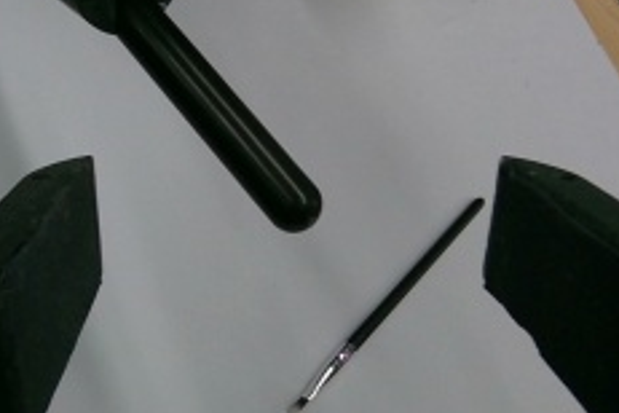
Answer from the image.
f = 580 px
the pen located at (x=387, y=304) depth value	25.6 cm
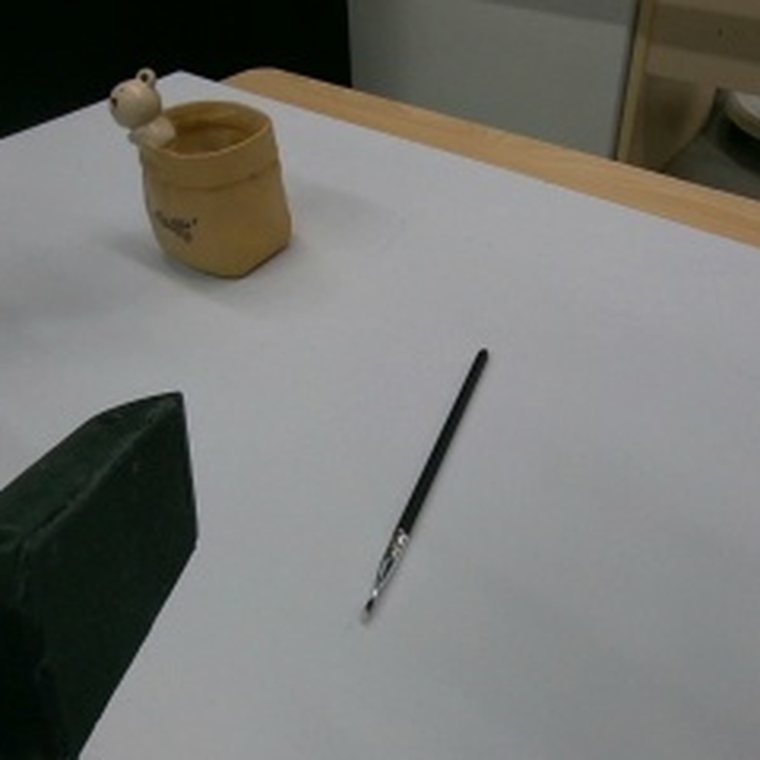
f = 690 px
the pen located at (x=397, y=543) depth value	26.3 cm
